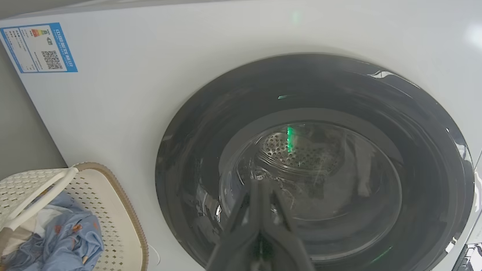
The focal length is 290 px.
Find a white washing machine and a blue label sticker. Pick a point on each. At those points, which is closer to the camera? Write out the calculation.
White washing machine: pixel (393, 95), depth ≈ 32.3 cm
Blue label sticker: pixel (39, 52), depth ≈ 37.0 cm
Compare the depths: 32.3 < 37.0
Closer to the camera: white washing machine
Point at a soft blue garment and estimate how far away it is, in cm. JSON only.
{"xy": [47, 258], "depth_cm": 37.1}
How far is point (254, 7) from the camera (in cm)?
31.7
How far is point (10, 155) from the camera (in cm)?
40.7
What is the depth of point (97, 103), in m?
0.40
